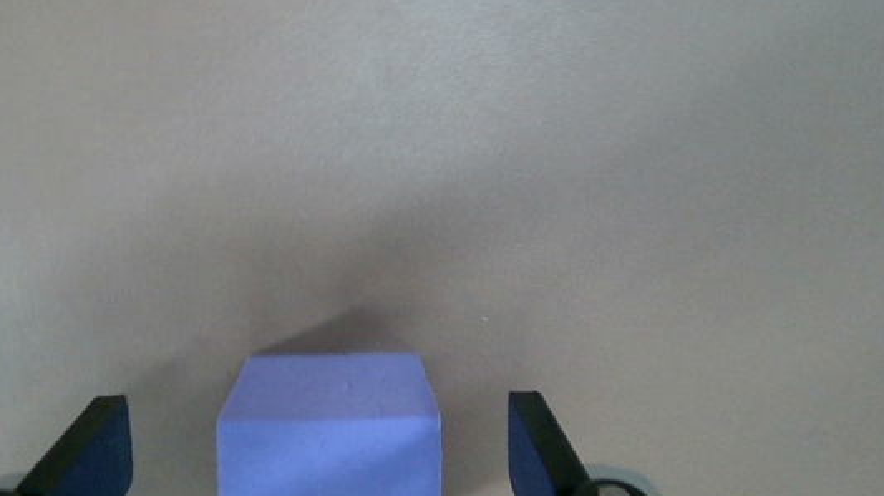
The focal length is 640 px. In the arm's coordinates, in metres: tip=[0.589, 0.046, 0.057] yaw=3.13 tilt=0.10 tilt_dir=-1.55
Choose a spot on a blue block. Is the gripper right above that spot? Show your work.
Blue block: at (330, 455)
Where the gripper would land: (330, 339)
Offset right in the picture ≈ 0.002 m
Offset up in the picture ≈ -0.016 m
Picture right, in the arm's axes = (cos(yaw), sin(yaw)) = (cos(3.13), sin(3.13)) = (-1.000, 0.012)
Picture up, in the arm's axes = (-sin(yaw), cos(yaw)) = (-0.012, -1.000)
Move = offset right · picture right + offset up · picture up = 0.002 · (-1.000, 0.012) + (-0.016) · (-0.012, -1.000) = (-0.002, 0.016) m
Target = tip + move = (0.589, 0.046) + (-0.002, 0.016) = (0.587, 0.062) m
Length of the move = √((-0.002)² + 0.016²) = 0.016 m
Lined up (within 0.02 m)? 0.016 < 0.02, so yes
